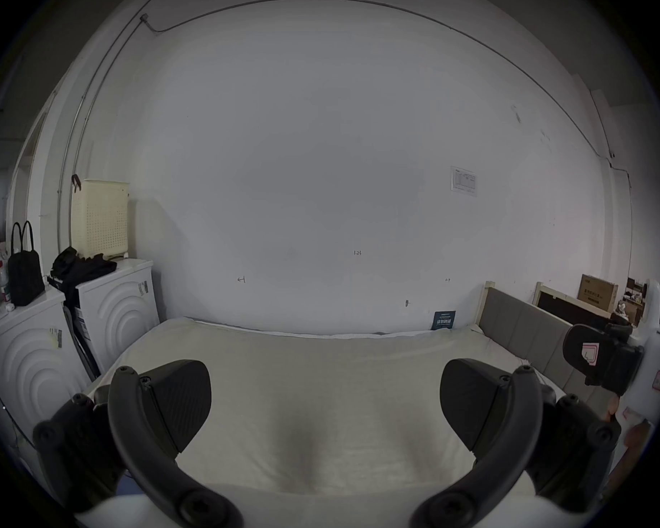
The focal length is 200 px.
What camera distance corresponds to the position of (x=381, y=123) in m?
0.97

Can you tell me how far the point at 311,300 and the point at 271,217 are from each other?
0.52 metres

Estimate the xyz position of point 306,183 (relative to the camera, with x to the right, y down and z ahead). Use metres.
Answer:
(-0.121, -0.427, 1.023)

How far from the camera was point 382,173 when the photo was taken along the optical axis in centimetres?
102.8

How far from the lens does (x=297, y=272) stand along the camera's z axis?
1.11m

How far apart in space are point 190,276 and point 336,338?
96.6 centimetres

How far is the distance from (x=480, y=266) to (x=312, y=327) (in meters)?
1.19

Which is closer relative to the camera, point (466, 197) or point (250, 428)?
point (250, 428)

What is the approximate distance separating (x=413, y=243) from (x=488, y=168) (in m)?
0.82

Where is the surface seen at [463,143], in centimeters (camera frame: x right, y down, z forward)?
(86.9, -78.1, 99.6)

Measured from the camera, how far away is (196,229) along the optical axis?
3.417 ft

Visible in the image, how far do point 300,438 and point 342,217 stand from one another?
38.80 inches

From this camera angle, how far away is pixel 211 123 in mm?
916

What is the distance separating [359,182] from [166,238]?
48.92 inches

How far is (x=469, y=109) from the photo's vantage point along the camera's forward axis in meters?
0.94

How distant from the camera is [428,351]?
0.93 metres

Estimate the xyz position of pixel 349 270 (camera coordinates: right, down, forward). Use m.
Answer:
(0.105, 0.035, 1.121)

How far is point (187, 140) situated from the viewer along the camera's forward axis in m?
0.93

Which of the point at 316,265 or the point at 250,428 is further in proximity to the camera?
the point at 316,265

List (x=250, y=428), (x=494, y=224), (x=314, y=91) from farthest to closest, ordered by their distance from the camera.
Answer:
(x=494, y=224), (x=314, y=91), (x=250, y=428)

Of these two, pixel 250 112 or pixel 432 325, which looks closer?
pixel 250 112

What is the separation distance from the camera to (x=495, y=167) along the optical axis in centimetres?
102.8

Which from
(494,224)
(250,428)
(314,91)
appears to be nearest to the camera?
(250,428)
